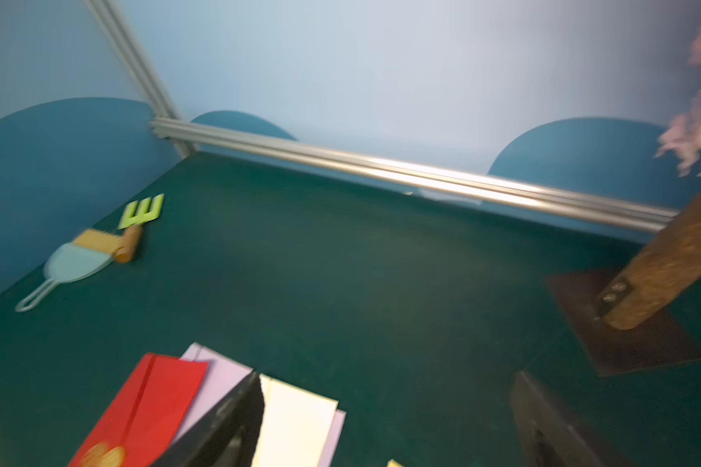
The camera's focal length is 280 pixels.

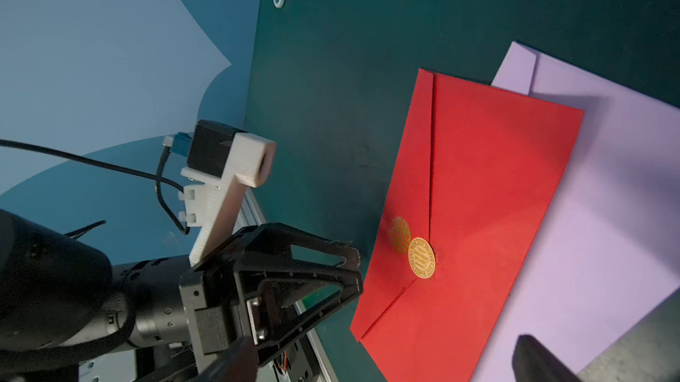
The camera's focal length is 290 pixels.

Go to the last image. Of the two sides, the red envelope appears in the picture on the right.
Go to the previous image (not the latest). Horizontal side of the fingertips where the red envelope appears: left
